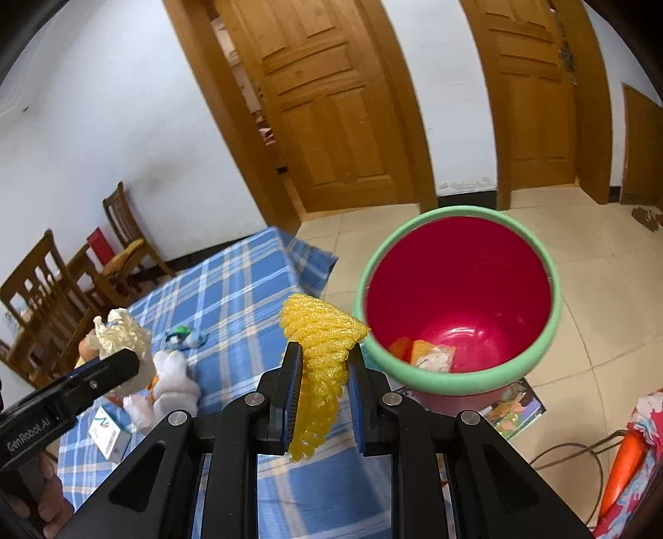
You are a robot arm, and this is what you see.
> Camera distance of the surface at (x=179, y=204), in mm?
1468 mm
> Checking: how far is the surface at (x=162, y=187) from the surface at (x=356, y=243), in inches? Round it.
52 in
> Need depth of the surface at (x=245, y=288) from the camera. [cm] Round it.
35 cm
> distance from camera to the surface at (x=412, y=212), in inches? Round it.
55 in
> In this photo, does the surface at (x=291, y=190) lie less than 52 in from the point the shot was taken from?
no
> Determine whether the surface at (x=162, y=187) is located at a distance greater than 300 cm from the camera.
no
